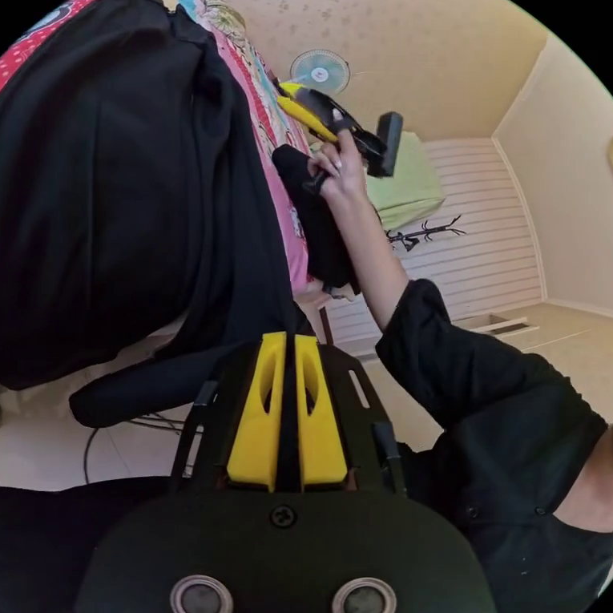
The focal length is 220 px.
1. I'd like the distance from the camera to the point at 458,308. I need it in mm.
2220mm
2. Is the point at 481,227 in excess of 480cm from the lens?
No
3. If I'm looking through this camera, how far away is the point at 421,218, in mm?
2164mm
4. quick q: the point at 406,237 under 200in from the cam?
Yes
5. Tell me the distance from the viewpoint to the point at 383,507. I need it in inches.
1.6in
